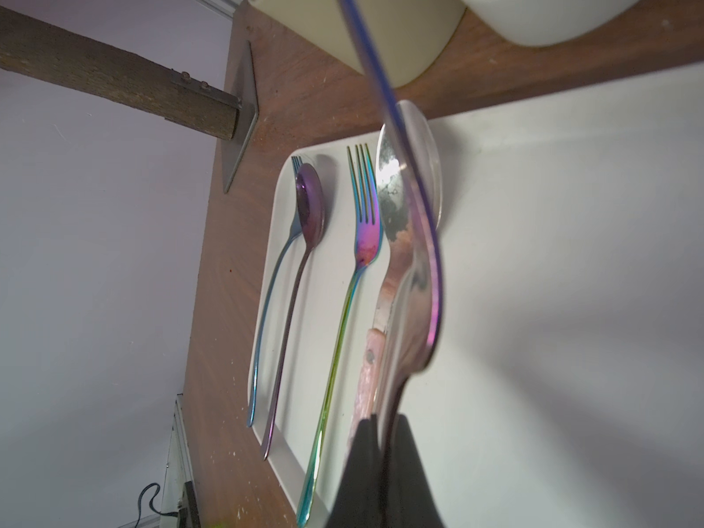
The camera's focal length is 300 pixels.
Q1. Could you estimate how far the point at [668, 366] is from the camera, in cm? A rough figure will do. Write numbers in words.
A1. Seven centimetres.

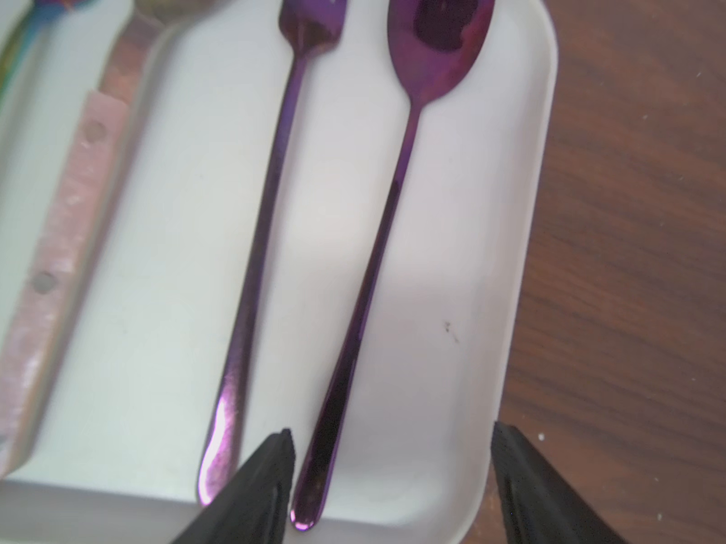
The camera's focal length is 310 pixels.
Q2. Could you estimate how far the purple fork at [262, 226] is from the camera, in cm? A rough figure will do. Write numbers in words.
A2. Twelve centimetres.

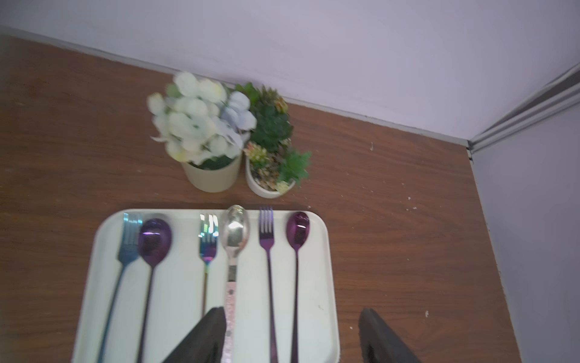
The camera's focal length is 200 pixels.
Q3. Could you estimate how far the pink-handled spoon at [235, 232] is from the camera, in cm? A rough figure will do. Write numbers in words.
A3. Twenty-eight centimetres.

